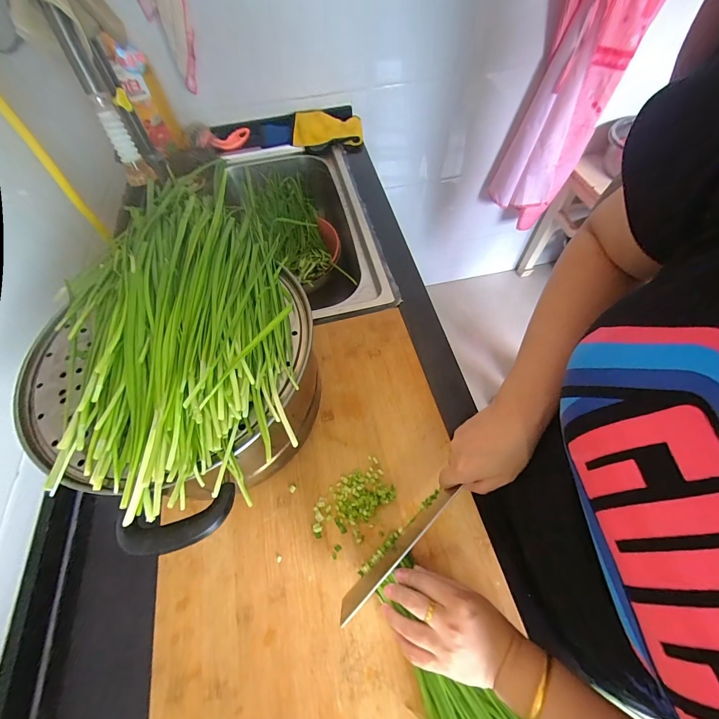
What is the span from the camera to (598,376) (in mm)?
191

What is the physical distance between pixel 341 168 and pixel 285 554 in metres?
0.781

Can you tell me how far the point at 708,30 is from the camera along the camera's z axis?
0.529 meters

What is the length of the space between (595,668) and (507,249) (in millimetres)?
1467

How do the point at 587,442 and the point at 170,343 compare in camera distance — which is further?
the point at 170,343

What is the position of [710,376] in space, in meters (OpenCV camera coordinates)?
(0.155, 0.007, 0.146)

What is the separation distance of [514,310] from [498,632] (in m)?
1.437

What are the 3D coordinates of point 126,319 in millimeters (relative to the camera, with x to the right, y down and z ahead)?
(-211, -36, 299)

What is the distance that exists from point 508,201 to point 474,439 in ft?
3.786

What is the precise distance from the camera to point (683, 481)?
14.8 cm

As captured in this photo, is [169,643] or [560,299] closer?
[560,299]

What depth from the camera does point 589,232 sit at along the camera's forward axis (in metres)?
0.306

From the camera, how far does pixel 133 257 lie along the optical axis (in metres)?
0.312

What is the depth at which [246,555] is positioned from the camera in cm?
38.8

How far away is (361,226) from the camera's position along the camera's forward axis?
2.236 feet

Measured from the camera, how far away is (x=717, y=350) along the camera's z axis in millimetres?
144

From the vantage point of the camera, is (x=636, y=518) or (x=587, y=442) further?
(x=587, y=442)

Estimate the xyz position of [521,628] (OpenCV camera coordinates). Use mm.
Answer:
(166, 275, 338)

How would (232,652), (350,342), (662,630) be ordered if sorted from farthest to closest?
(350,342)
(232,652)
(662,630)

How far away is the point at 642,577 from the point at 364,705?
312 mm

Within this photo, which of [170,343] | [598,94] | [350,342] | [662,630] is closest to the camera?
[662,630]

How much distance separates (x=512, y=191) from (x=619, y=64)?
0.387 metres

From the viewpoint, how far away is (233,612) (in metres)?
0.364
